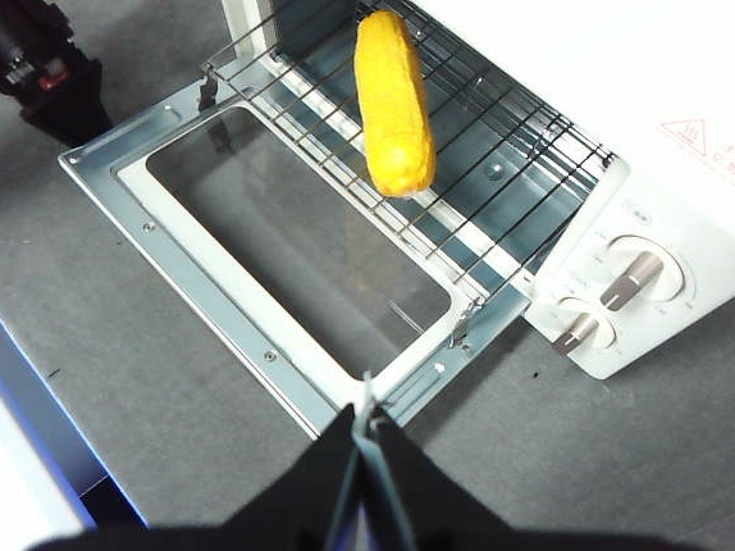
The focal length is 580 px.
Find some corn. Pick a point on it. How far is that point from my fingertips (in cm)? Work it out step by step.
Where the fingertips would meet: at (364, 417), depth ≈ 13.4 cm
Corn: at (387, 64), depth ≈ 34.7 cm
Forward = object depth - fingertip depth = 34.7 - 13.4 = 21.3 cm
Right of the fingertips ≈ 1.4 cm
Down from the fingertips ≈ -17.0 cm
Total distance = √(forward² + right² + down²) = √(21.3² + 1.4² + (-17.0)²) = 27.3 cm
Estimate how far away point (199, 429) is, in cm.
38.3
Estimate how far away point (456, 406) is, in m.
0.392
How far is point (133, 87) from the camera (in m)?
0.482
